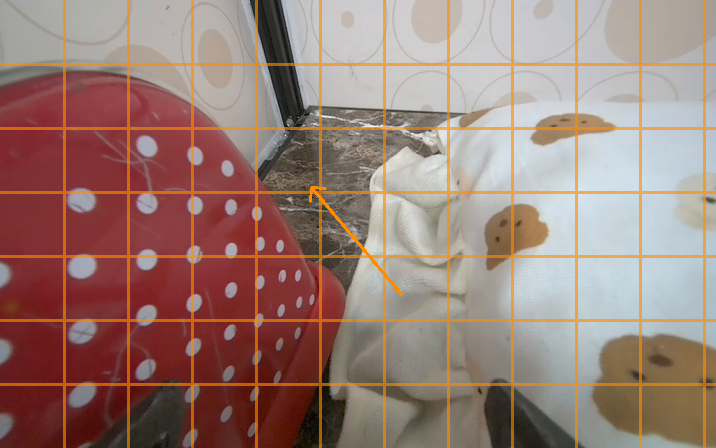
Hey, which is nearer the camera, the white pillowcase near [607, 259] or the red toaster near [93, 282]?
The red toaster
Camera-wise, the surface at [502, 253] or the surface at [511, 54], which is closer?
The surface at [502, 253]
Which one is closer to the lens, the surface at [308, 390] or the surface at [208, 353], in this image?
The surface at [208, 353]
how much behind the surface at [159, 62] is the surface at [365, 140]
10.5 cm
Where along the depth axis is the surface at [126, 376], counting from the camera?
8.8 cm
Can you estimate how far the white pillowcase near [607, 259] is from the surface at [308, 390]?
15.7 cm
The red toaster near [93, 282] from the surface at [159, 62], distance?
28.6 cm
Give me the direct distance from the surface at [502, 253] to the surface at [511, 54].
31.7 cm
